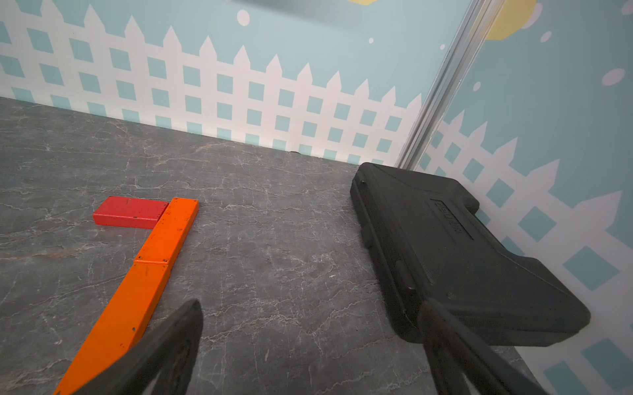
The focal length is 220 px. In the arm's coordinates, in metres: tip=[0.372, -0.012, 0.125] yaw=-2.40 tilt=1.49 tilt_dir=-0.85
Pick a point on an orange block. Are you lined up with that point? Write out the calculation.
Orange block: pixel (167, 236)
Where the gripper would land if lowered vertically: below the image
Gap right in the image: about -0.132 m
Gap up in the image: about 0.117 m
Image right, in the arm's axes = (cos(yaw), sin(yaw)) = (cos(-2.40), sin(-2.40)) = (-0.737, -0.675)
Image up, in the arm's axes = (-sin(yaw), cos(yaw)) = (0.675, -0.737)
Move = gap right * image right + gap up * image up = -0.132 * (-0.737, -0.675) + 0.117 * (0.675, -0.737) = (0.176, 0.003) m
Goal = tip + move = (0.372, -0.012) + (0.176, 0.003) = (0.548, -0.009) m
Distance to move = sqrt(0.176^2 + 0.003^2) = 0.176 m
Lined up (within 0.02 m)? 0.176 >= 0.02, so no
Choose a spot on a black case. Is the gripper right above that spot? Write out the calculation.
Black case: pixel (462, 256)
Where the gripper would land if lowered vertically: below the image
Gap right in the image: about 0.170 m
Gap up in the image: about 0.109 m
Image right, in the arm's axes = (cos(yaw), sin(yaw)) = (cos(-2.40), sin(-2.40)) = (-0.737, -0.675)
Image up, in the arm's axes = (-sin(yaw), cos(yaw)) = (0.675, -0.737)
Move = gap right * image right + gap up * image up = 0.170 * (-0.737, -0.675) + 0.109 * (0.675, -0.737) = (-0.052, -0.195) m
Goal = tip + move = (0.372, -0.012) + (-0.052, -0.195) = (0.320, -0.207) m
Distance to move = sqrt((-0.052)^2 + (-0.195)^2) = 0.202 m
Lined up (within 0.02 m)? 0.202 >= 0.02, so no
